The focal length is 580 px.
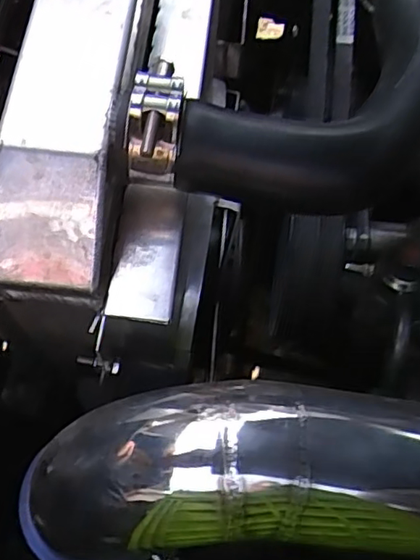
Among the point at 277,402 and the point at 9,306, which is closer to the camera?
the point at 277,402

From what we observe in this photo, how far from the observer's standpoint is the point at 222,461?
222 mm

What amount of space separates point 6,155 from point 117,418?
0.118 metres

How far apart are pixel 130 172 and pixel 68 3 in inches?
3.47

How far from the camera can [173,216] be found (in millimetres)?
305

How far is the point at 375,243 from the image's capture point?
356mm

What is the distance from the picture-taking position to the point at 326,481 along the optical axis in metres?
0.225

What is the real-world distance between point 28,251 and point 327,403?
0.465 ft

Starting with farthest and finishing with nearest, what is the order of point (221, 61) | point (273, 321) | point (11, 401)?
point (221, 61), point (273, 321), point (11, 401)

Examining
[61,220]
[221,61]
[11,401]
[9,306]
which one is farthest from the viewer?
[221,61]

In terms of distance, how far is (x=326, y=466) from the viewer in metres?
0.220

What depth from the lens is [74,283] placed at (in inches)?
10.02

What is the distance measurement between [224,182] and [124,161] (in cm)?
4.6

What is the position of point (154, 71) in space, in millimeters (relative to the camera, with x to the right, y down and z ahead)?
(-24, -88, 242)

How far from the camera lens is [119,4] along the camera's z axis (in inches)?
10.03

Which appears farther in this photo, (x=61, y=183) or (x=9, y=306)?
(x=9, y=306)

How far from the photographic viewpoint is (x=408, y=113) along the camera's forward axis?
0.888ft

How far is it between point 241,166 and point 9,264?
11.1 centimetres

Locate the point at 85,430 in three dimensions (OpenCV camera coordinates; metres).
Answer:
(-0.052, 0.062, 0.241)

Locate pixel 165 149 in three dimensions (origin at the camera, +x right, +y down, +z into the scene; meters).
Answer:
(-0.019, -0.055, 0.244)

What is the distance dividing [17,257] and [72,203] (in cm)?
3.4

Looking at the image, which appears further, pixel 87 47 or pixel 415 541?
pixel 87 47

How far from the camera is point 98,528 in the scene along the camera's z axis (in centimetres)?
24.2
